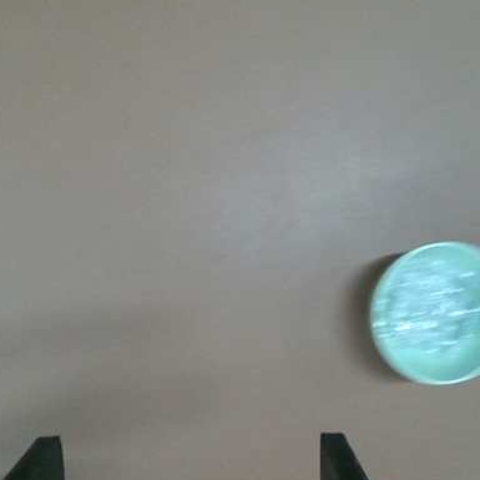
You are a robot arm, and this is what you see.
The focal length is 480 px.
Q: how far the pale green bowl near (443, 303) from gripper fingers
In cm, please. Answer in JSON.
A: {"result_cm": 39.2}
